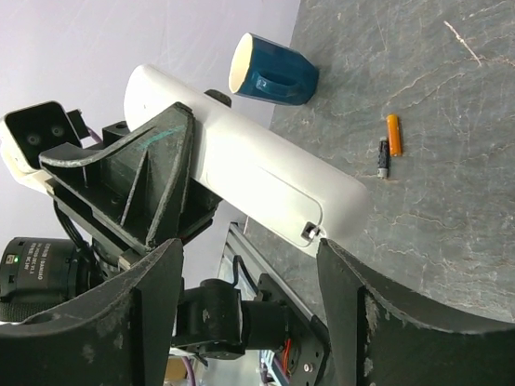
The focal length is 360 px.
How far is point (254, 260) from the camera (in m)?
0.627
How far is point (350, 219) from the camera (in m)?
0.158
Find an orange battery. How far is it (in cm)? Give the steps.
Pixel: (395, 145)
Edges: (391, 114), (396, 155)
Size in pixels = √((396 − 391)² + (155 − 114)²) = 41 px
Actual size ≈ 4.3 cm
Distance from the camera = focal length × actual size ÷ size in pixels = 360 × 4.3 ÷ 41 = 37.8 cm
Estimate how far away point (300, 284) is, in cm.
48.6
